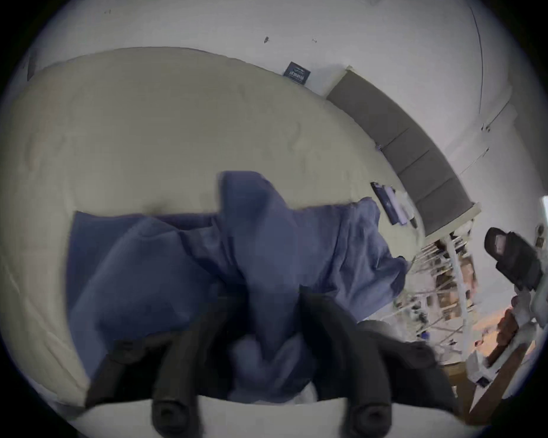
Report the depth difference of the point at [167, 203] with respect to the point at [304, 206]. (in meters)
-0.10 meters
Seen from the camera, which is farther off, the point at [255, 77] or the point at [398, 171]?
The point at [398, 171]
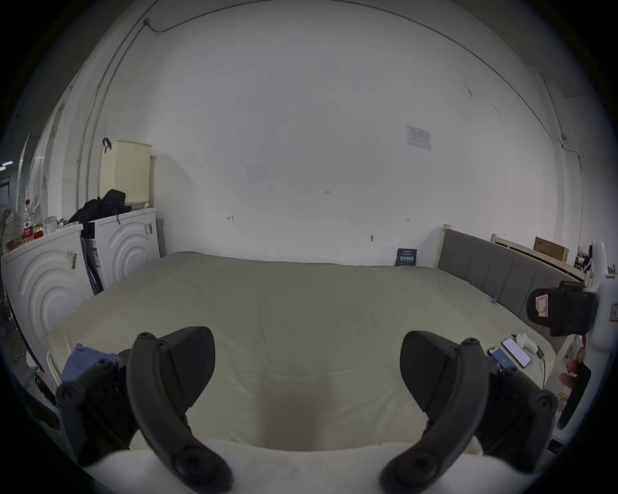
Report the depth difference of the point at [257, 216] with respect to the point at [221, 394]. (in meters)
0.87 meters
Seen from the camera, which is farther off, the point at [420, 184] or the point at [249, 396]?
The point at [420, 184]
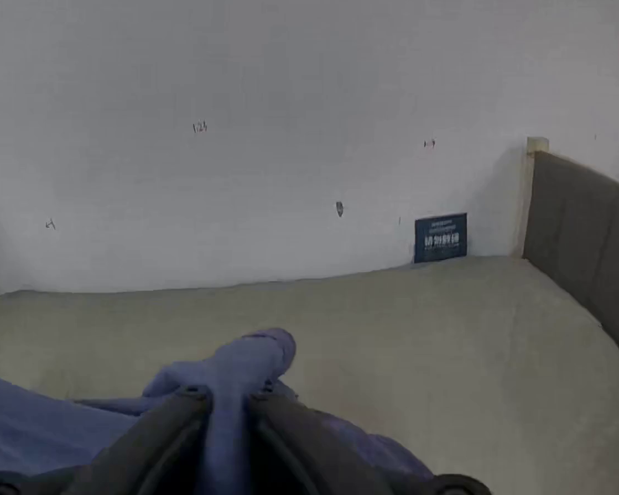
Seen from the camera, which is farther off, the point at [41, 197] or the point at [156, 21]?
The point at [41, 197]
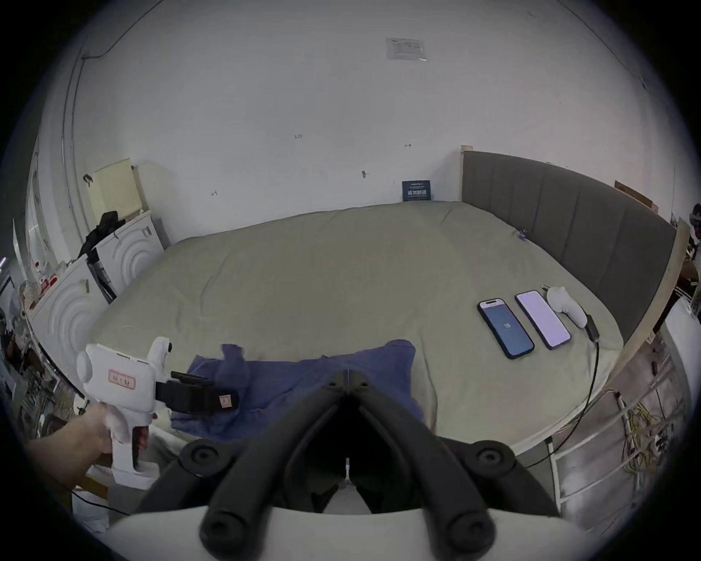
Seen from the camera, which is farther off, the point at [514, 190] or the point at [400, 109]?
The point at [400, 109]
